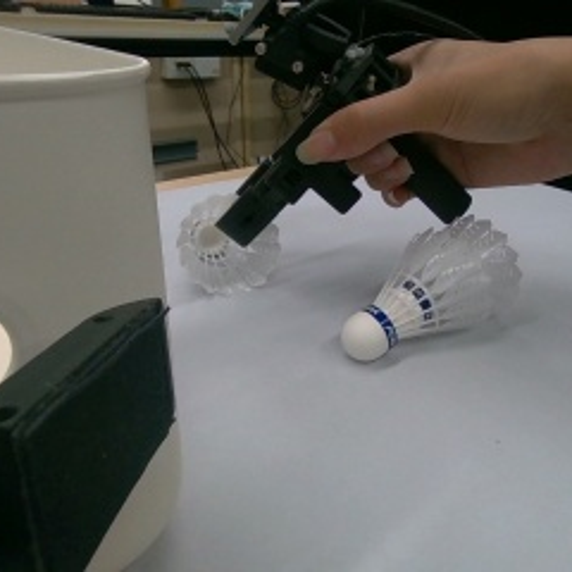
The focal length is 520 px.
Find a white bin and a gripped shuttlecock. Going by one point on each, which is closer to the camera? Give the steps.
White bin: at (5, 201), depth: about 9.4 cm
Gripped shuttlecock: at (456, 275), depth: about 28.7 cm
Compare the depths: 9.4 < 28.7
Closer to the camera: white bin
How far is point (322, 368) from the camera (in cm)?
26.7
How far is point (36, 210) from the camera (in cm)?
9.9
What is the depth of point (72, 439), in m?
0.06
